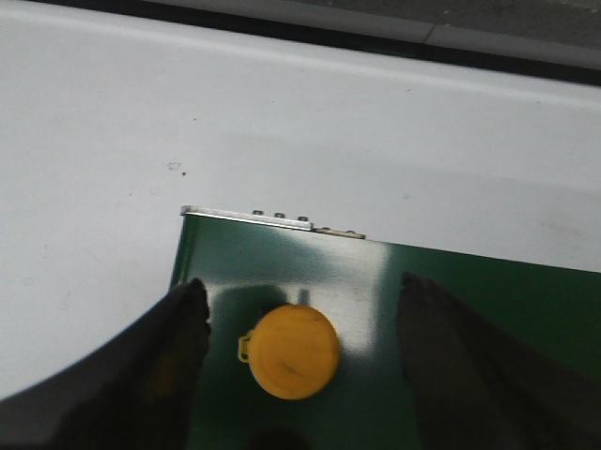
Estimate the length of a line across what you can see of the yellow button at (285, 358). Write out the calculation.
Physical size ≈ 4.1 cm
Edges: (259, 384), (327, 319)
Apparent size = √((327 - 259)² + (384 - 319)²) = 94 px
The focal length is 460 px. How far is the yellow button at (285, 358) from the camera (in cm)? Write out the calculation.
Distance from the camera = focal length × physical size / apparent size = 460 × 4.1 / 94 = 20.1 cm
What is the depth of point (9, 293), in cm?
32.2
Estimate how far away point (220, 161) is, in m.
0.356
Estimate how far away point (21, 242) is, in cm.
33.0
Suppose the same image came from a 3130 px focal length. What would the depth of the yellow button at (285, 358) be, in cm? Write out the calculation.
Distance from the camera = focal length × physical size / apparent size = 3130 × 4.1 / 94 = 136.5 cm
